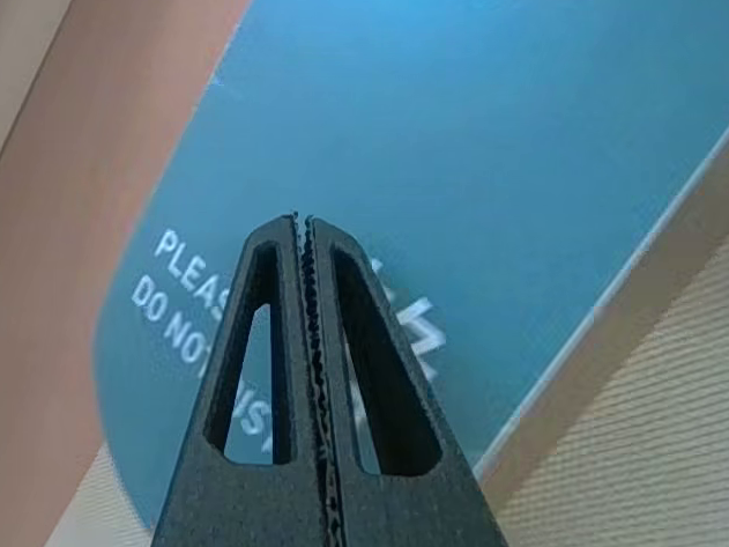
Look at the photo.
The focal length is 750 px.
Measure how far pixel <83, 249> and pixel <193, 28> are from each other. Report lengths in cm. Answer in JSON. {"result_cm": 13.1}
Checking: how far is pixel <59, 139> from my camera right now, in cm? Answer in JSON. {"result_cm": 42.8}
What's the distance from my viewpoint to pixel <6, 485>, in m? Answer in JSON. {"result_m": 0.396}
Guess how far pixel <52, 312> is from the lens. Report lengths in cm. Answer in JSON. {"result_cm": 39.7}
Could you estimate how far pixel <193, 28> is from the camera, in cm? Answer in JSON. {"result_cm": 35.6}
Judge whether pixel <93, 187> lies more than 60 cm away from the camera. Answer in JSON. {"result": false}
